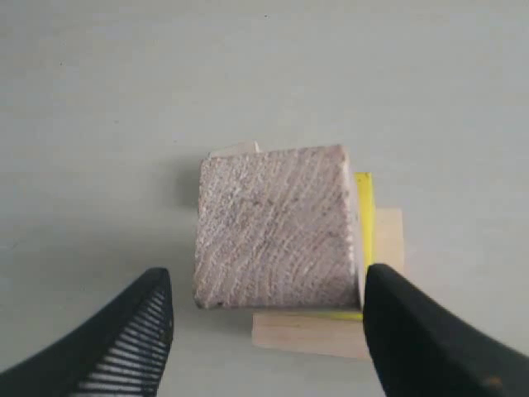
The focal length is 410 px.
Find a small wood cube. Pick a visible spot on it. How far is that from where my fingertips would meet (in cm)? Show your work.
Where the fingertips would meet: pixel (268, 297), depth ≈ 12.0 cm
Small wood cube: pixel (279, 244), depth ≈ 12.9 cm
Ahead = object depth - fingertip depth = 12.9 - 12.0 = 0.9 cm
Right of the fingertips ≈ 0.4 cm
Down from the fingertips ≈ -1.4 cm
Straight-line distance = sqrt(ahead^2 + right^2 + down^2) = sqrt(0.9^2 + 0.4^2 + (-1.4)^2) = 1.7 cm
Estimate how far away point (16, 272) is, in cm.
41.2
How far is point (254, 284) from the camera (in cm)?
12.7
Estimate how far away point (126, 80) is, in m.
0.46
